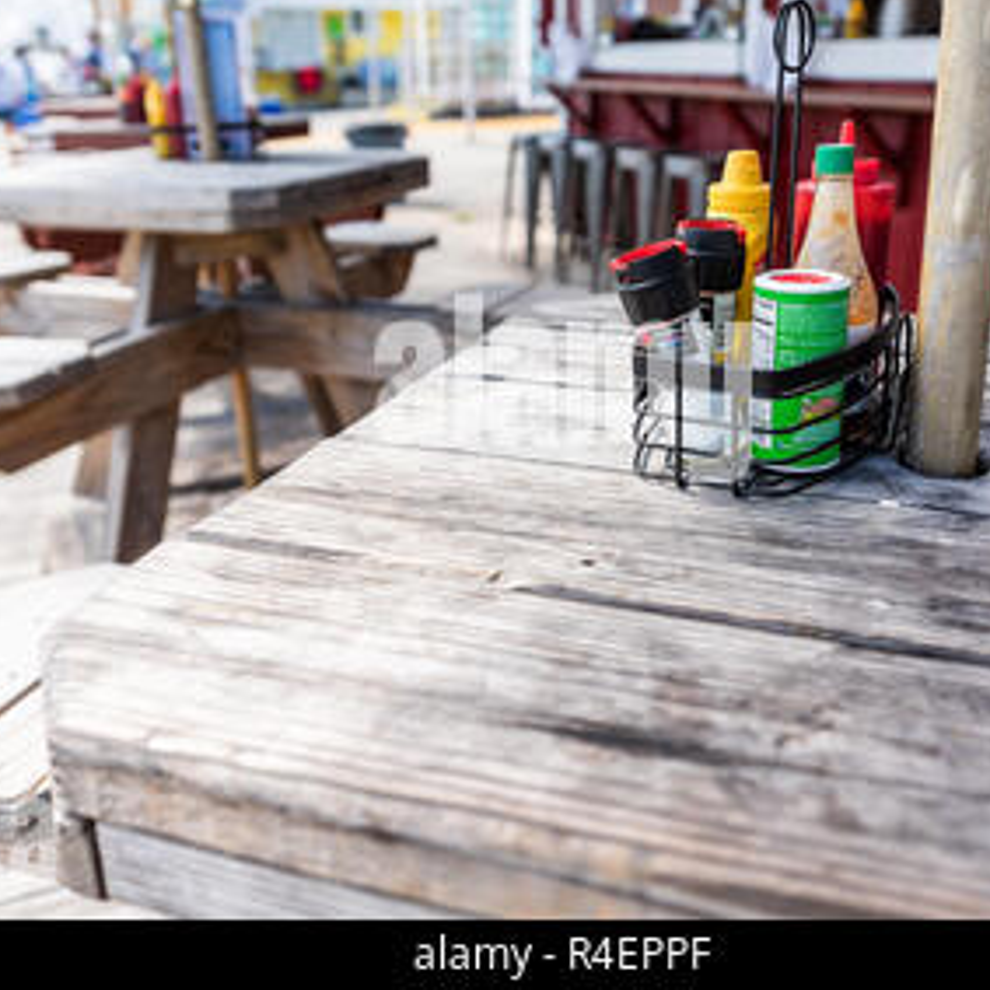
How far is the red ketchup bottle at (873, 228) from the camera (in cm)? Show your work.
Endpoints: (873, 156), (879, 285)
Physical size ≈ 12.4 cm
Apparent size = √((879 - 873)² + (285 - 156)²) = 129 px
Focal length ≈ 1040 px
Distance = focal length · physical size / apparent size = 1040 · 12.4 / 129 = 100.0 cm
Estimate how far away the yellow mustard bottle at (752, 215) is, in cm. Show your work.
Endpoints: (738, 150), (738, 320)
Physical size ≈ 15.7 cm
Apparent size = 320 - 150 = 170 px
Distance = focal length · physical size / apparent size = 1040 · 15.7 / 170 = 96.0 cm
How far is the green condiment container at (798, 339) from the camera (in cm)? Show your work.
Endpoints: (802, 270), (796, 473)
Physical size ≈ 16.5 cm
Apparent size = √((802 - 796)² + (473 - 270)²) = 203 px
Distance = focal length · physical size / apparent size = 1040 · 16.5 / 203 = 84.5 cm
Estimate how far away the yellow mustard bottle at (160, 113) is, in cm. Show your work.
Endpoints: (154, 78), (162, 158)
Physical size ≈ 20.9 cm
Apparent size = √((162 - 154)² + (158 - 78)²) = 80 px
Distance = focal length · physical size / apparent size = 1040 · 20.9 / 80 = 271.7 cm
